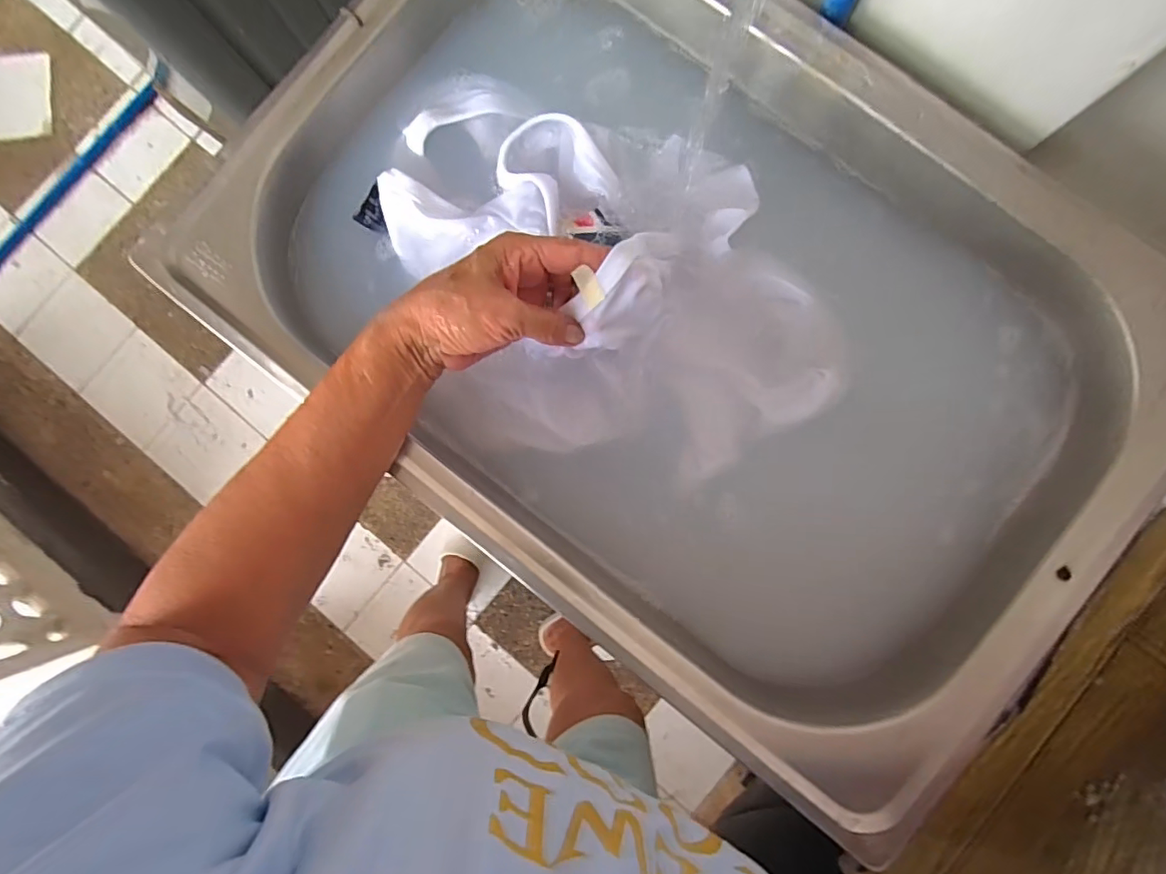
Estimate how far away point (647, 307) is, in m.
0.328
